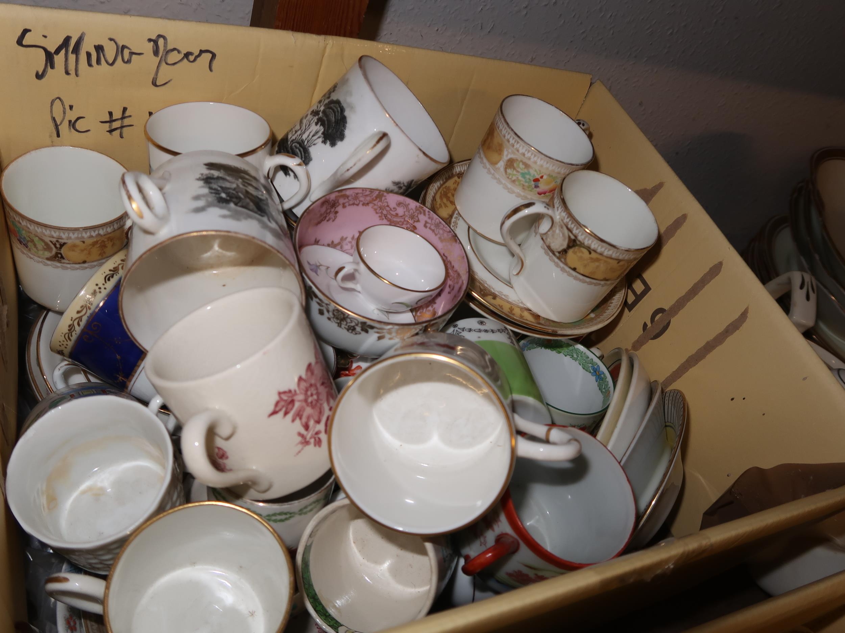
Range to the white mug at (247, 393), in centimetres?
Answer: Roughly 24.9 cm.
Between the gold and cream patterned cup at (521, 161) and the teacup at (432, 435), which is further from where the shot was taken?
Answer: The gold and cream patterned cup.
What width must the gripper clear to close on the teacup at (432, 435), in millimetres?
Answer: Roughly 79 mm.
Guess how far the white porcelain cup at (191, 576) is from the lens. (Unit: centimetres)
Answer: Roughly 30.3 cm.
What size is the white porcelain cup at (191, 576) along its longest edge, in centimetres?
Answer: Roughly 10.2 cm.
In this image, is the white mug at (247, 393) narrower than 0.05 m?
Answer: No.
